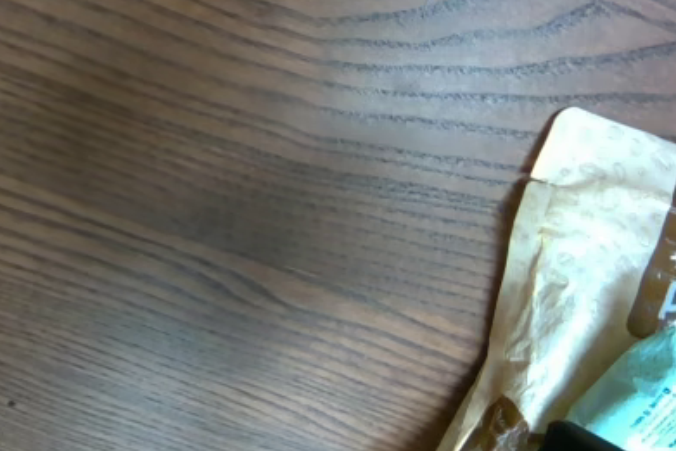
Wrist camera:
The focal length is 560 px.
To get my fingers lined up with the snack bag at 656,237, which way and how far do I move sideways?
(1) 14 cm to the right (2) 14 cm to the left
1
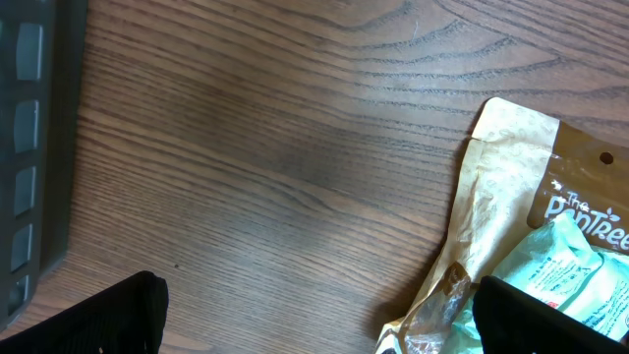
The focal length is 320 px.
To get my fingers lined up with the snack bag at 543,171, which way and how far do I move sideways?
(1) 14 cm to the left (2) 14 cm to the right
2
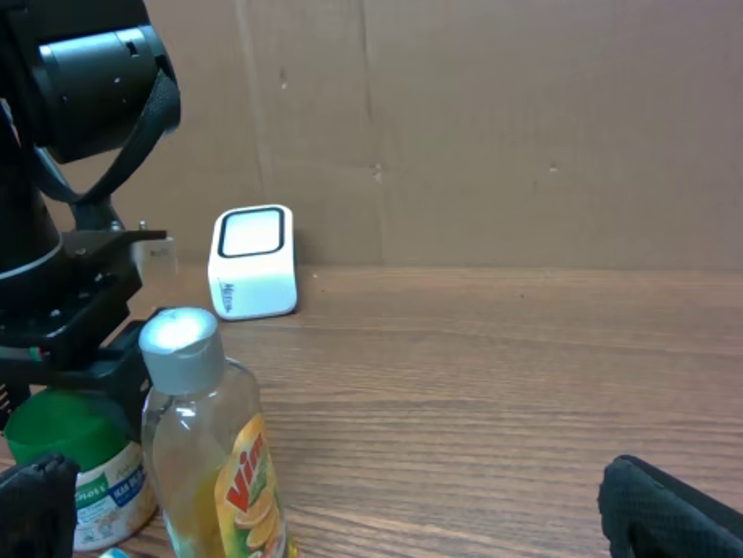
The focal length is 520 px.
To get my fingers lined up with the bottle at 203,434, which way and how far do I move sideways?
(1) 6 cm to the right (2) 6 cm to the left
2
